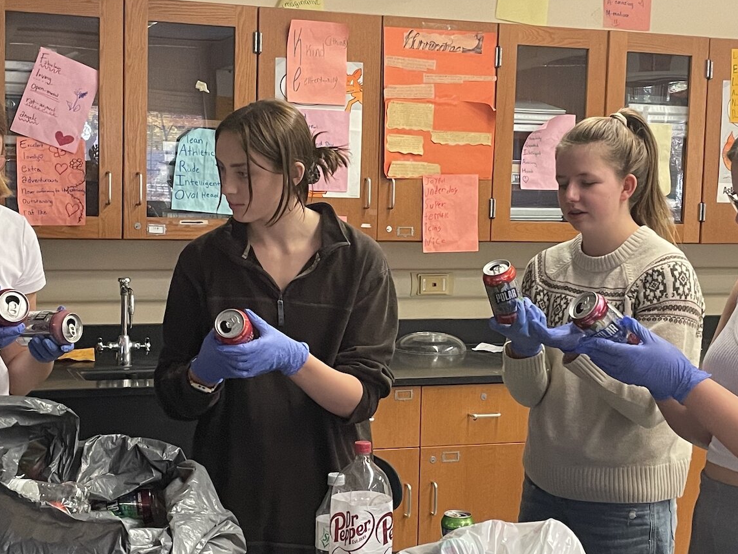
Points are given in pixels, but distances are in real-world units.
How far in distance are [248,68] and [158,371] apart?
5.25 feet

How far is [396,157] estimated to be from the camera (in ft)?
10.8

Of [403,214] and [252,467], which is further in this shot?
[403,214]

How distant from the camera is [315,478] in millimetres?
1717

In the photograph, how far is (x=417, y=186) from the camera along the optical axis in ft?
10.9

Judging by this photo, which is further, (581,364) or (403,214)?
(403,214)

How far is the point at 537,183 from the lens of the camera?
11.3 feet

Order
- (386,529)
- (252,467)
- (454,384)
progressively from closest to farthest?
(386,529) < (252,467) < (454,384)

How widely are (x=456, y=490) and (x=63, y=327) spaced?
1.92 meters

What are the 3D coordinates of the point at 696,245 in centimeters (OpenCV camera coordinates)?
(131, -13, 398)

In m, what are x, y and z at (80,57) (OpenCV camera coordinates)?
(-0.88, -0.67, 2.98)

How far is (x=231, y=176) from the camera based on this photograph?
174 centimetres

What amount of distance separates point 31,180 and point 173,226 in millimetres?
446

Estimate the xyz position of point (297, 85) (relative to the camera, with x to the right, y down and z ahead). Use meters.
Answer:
(-0.23, -0.62, 3.18)

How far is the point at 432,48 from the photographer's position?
3305mm

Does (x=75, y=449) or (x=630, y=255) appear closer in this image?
(x=75, y=449)

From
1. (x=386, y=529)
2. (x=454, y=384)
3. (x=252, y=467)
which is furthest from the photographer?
(x=454, y=384)

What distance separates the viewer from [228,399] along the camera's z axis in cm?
174

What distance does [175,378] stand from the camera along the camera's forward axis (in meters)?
1.67

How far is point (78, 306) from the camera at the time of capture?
129 inches

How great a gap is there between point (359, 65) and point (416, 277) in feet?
2.73

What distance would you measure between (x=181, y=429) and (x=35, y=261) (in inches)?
41.8

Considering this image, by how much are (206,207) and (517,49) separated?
1.21 m
